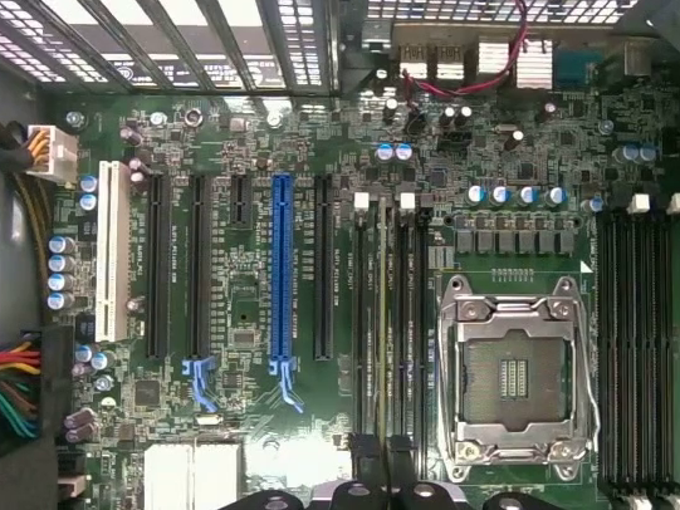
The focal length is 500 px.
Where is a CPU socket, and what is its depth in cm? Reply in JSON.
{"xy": [515, 402], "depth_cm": 24.7}
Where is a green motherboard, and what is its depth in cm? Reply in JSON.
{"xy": [387, 220], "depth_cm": 24.7}
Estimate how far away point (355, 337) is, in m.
0.248
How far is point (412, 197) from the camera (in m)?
0.234
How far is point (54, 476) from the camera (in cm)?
21.7
